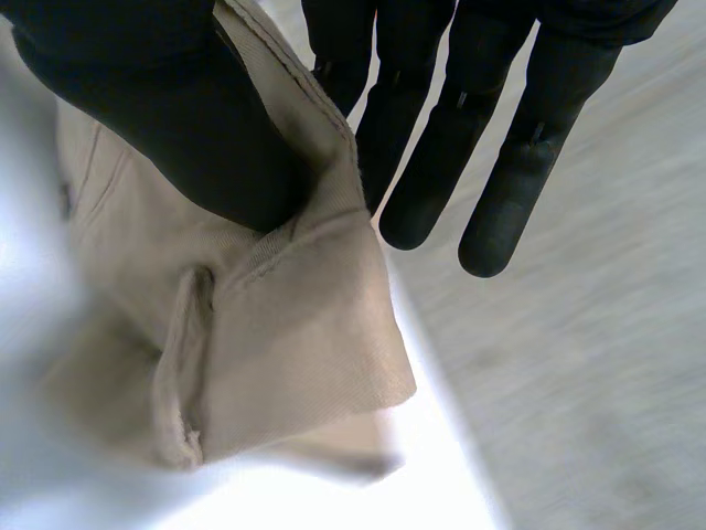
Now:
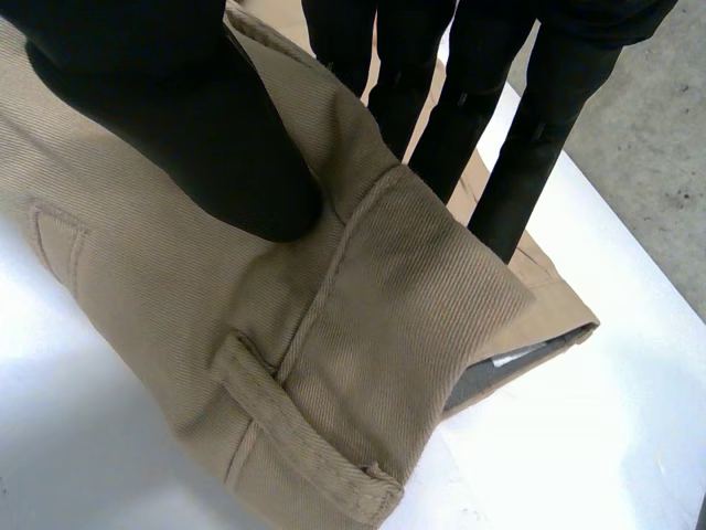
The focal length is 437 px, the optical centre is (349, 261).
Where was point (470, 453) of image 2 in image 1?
out of view
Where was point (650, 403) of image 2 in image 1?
out of view
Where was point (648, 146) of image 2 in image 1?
[466, 297]
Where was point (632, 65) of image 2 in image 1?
[464, 215]
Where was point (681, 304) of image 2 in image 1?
[472, 474]
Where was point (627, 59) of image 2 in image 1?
[460, 207]
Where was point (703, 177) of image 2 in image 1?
[508, 341]
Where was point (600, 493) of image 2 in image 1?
out of view
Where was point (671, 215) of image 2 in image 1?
[477, 373]
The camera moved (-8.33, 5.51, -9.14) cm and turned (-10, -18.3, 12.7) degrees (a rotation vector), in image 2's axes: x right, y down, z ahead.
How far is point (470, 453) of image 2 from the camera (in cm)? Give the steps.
In image 1: out of view, so can't triangulate
Depth by eye ≈ 22.0 cm
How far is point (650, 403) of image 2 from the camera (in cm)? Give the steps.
In image 1: out of view, so can't triangulate
Depth by eye ≈ 35.3 cm
